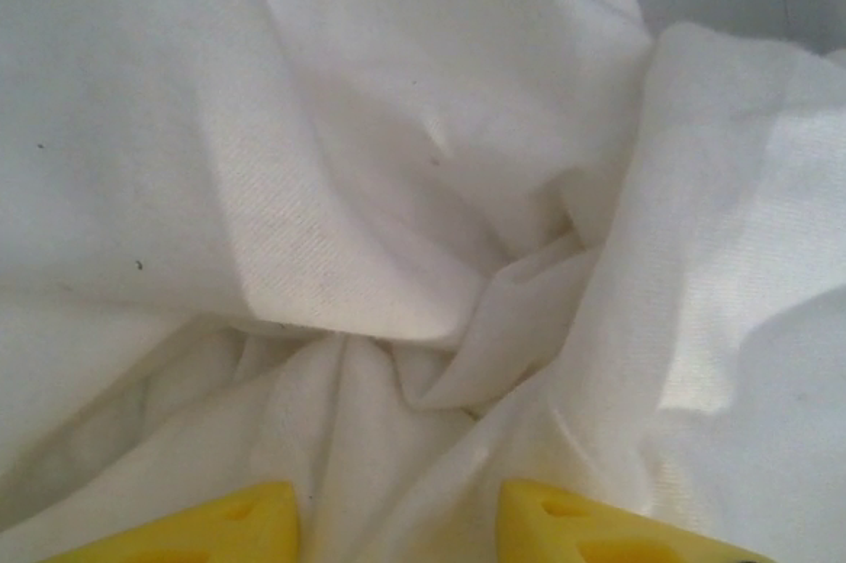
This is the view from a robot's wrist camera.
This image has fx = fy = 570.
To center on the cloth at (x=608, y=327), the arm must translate right.
